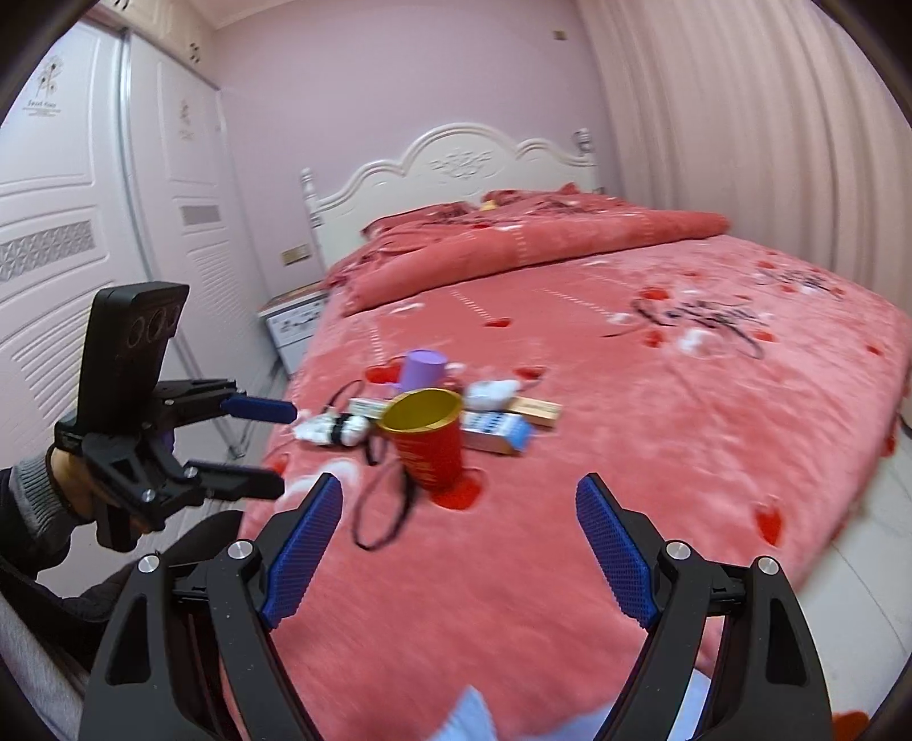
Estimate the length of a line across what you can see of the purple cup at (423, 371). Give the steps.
Real size ≈ 5.8 cm
Edges: (401, 371), (444, 371)
Size in pixels = 444 - 401 = 43 px
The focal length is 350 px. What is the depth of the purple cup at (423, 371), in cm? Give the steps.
Distance from the camera = focal length × real size / size in pixels = 350 × 5.8 / 43 = 47.2 cm
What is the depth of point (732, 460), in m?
0.262
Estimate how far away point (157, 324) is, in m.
0.149
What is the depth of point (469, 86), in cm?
158.1
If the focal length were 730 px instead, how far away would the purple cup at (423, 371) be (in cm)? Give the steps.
Distance from the camera = focal length × real size / size in pixels = 730 × 5.8 / 43 = 98.5 cm
